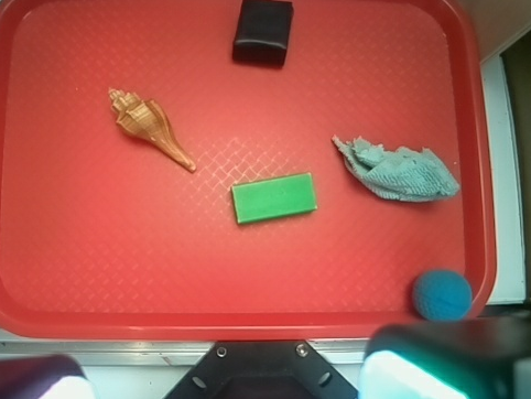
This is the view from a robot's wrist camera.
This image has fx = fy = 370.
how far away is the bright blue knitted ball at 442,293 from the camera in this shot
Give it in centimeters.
Approximately 25.4 centimeters.
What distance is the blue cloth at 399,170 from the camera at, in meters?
I'd estimate 0.267 meters.
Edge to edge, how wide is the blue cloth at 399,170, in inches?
Roughly 1.6 inches.
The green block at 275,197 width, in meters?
Approximately 0.030 meters.
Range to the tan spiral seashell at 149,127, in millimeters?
274 millimeters or so.
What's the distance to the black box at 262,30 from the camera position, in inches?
It's 11.2 inches away.
